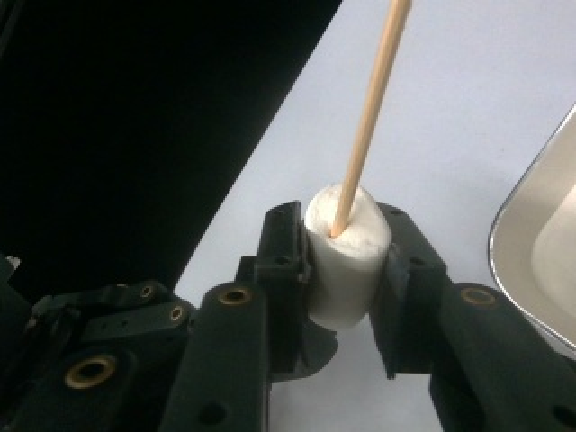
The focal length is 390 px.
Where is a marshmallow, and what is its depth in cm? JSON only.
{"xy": [346, 256], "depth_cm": 8.7}
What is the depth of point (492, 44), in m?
0.211
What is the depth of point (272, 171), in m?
0.369
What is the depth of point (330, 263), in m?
0.089
